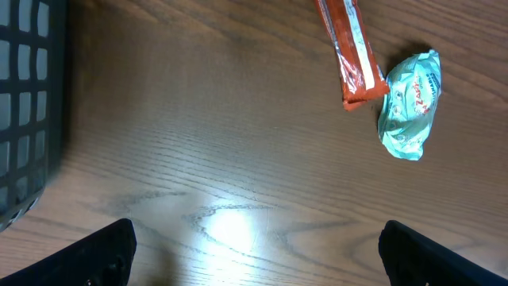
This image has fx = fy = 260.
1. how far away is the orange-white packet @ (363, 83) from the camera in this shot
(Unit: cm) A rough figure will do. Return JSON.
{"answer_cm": 27}
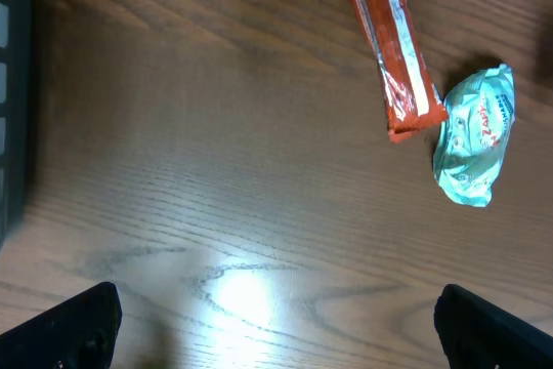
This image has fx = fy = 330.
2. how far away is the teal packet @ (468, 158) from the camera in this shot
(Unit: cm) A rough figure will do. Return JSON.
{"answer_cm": 28}
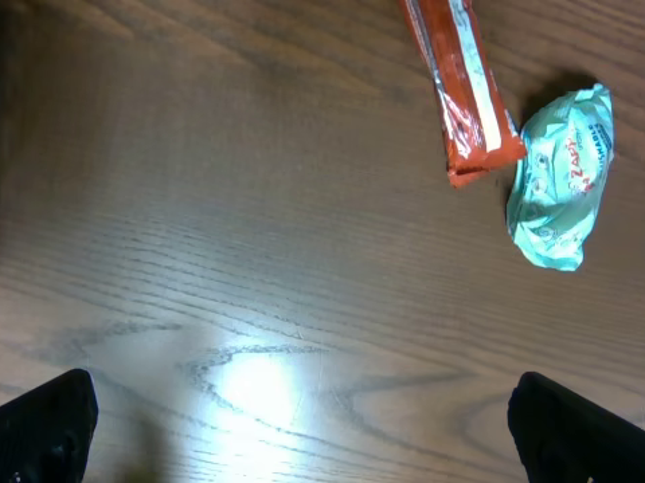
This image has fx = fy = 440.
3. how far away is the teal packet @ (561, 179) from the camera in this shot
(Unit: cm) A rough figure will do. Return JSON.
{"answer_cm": 28}
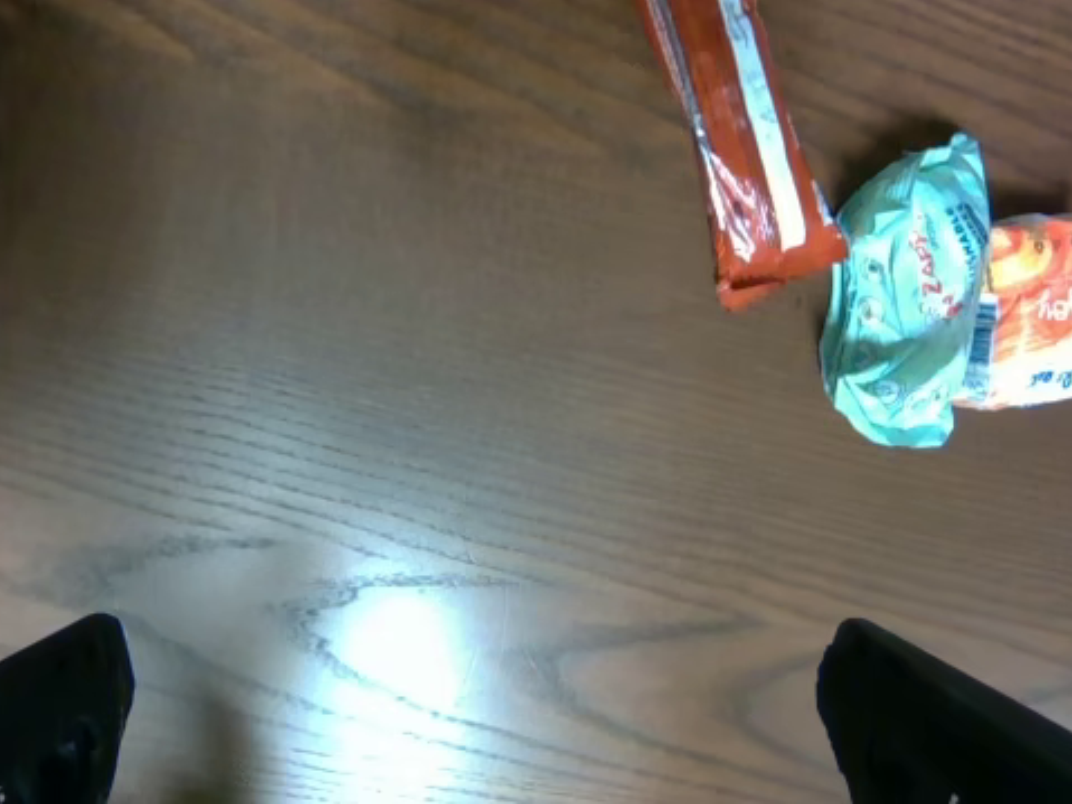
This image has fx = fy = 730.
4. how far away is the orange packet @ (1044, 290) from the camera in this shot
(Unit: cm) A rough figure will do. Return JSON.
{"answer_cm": 27}
